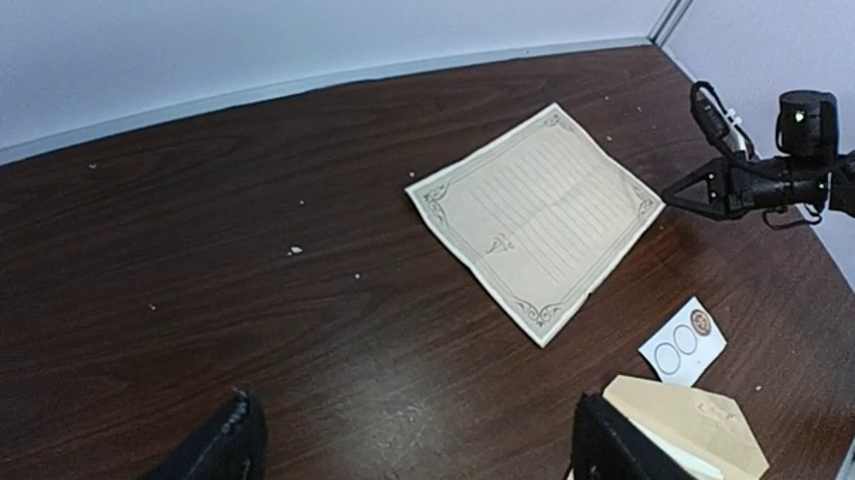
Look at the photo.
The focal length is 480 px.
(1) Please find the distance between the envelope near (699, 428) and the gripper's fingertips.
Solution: 39.5 cm
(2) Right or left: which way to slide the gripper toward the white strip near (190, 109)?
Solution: left
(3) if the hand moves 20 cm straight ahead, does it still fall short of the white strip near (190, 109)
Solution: yes
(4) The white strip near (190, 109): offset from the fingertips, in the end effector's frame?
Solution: left: 23.3 cm / down: 3.7 cm / forward: 36.8 cm
